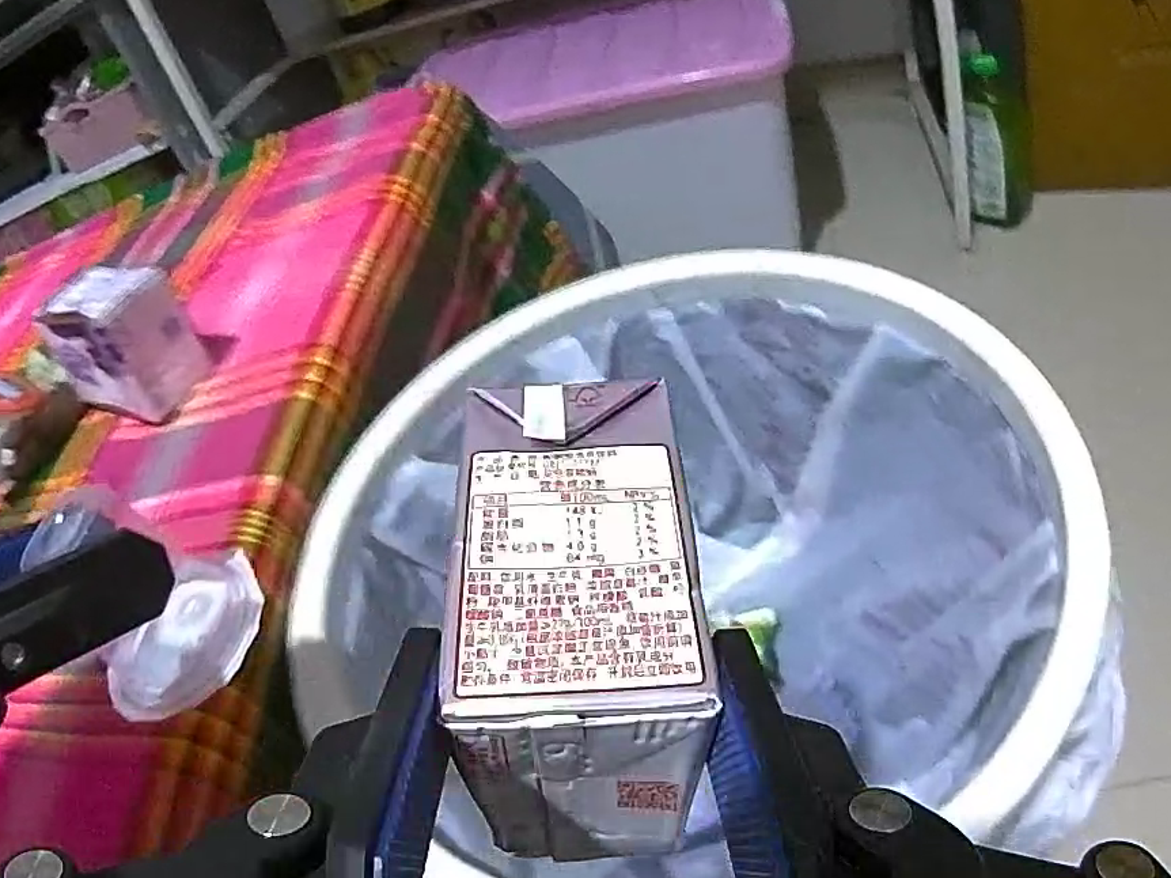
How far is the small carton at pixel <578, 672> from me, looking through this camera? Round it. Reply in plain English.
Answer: Looks like 0.11 m.
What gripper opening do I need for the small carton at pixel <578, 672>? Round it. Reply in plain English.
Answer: It's about 0.04 m across.
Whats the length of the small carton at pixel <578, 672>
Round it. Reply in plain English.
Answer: 0.08 m end to end.
